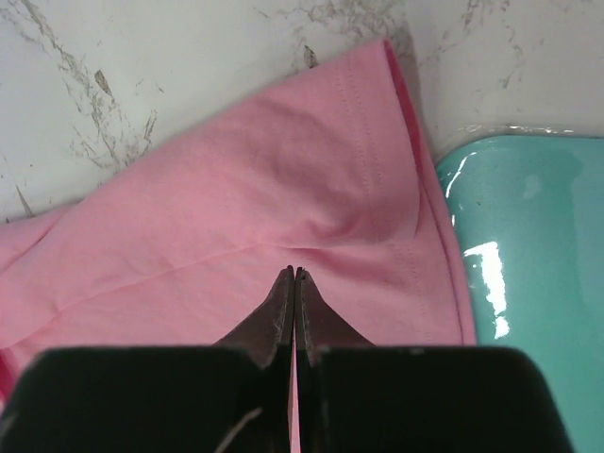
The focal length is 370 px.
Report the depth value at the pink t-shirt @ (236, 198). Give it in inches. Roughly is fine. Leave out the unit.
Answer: 7
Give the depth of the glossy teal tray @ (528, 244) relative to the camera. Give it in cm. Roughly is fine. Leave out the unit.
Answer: 16
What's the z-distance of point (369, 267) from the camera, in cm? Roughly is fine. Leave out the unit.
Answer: 19
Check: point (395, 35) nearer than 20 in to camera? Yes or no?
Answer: yes
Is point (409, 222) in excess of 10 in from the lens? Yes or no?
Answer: no
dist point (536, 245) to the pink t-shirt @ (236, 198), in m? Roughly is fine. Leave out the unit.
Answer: 0.14
